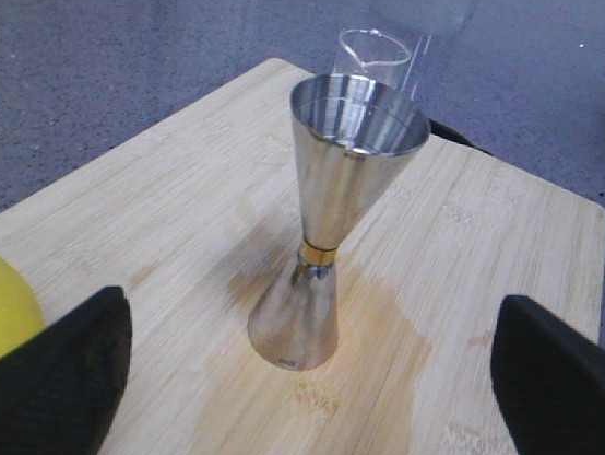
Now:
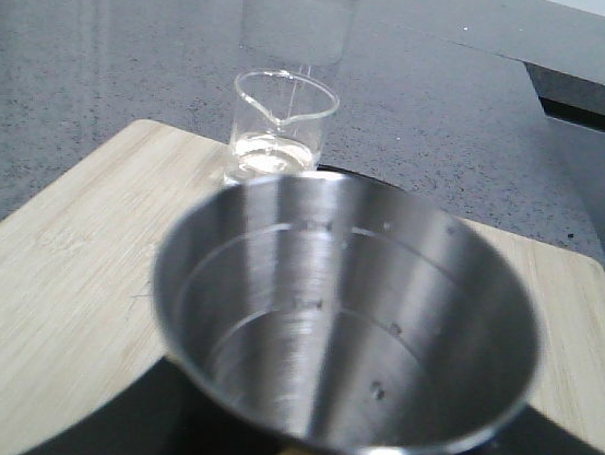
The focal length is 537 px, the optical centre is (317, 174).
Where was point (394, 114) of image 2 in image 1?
[479, 80]
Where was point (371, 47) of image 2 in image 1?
[479, 21]
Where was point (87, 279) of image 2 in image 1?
[230, 148]
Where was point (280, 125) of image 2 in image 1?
[363, 67]
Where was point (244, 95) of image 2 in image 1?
[344, 45]
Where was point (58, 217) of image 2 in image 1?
[216, 111]
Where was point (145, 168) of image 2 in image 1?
[273, 90]
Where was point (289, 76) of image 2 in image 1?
[379, 34]
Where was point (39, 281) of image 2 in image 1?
[204, 143]
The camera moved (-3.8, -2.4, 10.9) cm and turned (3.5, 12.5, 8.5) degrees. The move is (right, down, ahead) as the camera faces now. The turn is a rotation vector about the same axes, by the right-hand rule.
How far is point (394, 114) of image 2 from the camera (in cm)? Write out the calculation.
In image 1: (479, 80)
Lens distortion: small
Corrected for the turn = (479, 80) rotated by (-3.5, -12.5, -8.5) degrees = (344, 103)
Parallax in x = 344 - 394 = -50 px
Pixels from centre = 344 - 317 = 27 px
Depth = (focal length * move right - pixels from centre * move ahead) / parallax = (537 * (-3.8) - 27 * 10.9) / (-50) = (-2040.6 - 294.3) / (-50) = -2334.9 / (-50) = 46.7 cm
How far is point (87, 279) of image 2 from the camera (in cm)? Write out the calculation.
In image 1: (230, 148)
Lens distortion: small
Corrected for the turn = (230, 148) rotated by (-3.5, -12.5, -8.5) degrees = (103, 203)
Parallax in y = 203 - 279 = -76 px
Pixels from centre = 203 - 174 = 29 px
Depth = (focal length * move down - pixels from centre * move ahead) / parallax = (537 * (-2.4) - 29 * 10.9) / (-76) = (-1288.8 - 316.1) / (-76) = -1604.9 / (-76) = 21.1 cm
